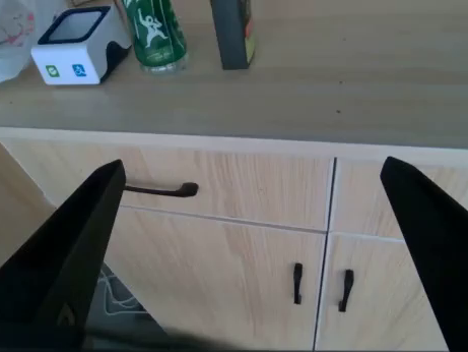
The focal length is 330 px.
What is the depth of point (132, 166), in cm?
41.1
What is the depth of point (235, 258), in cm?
52.4
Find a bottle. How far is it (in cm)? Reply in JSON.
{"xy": [158, 40], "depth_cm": 41.5}
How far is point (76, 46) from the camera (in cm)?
42.9
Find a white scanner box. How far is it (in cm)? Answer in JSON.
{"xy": [82, 46], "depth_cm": 42.8}
